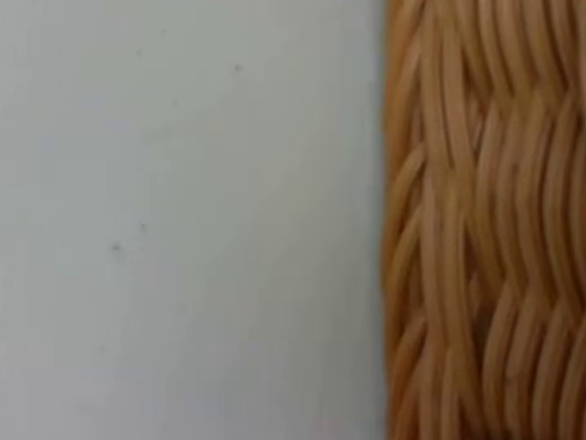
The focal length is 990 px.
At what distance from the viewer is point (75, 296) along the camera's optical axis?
0.142 m

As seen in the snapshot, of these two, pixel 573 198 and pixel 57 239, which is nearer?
pixel 573 198

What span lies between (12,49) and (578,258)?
7.9cm

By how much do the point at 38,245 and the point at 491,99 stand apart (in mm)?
64

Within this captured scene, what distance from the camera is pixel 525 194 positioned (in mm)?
113

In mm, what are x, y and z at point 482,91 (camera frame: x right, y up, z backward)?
(23, 15, -121)

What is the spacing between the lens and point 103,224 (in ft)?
0.471

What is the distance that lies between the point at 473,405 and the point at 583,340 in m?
0.020

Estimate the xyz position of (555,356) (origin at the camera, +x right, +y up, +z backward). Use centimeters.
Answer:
(2.8, -1.5, -11.0)

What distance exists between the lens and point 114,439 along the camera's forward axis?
14.6 centimetres

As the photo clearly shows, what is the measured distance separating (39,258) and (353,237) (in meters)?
0.053

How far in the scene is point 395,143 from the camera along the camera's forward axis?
0.454 feet

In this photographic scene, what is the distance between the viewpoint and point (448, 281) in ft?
0.412

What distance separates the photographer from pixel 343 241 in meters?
0.164

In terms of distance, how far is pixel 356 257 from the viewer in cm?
16.5

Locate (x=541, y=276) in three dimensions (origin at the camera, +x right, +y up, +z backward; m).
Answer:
(0.027, -0.006, -0.112)

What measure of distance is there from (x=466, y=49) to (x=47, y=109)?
5.8 cm

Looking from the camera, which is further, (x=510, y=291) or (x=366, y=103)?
(x=366, y=103)

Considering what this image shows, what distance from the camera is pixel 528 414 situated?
0.115 meters
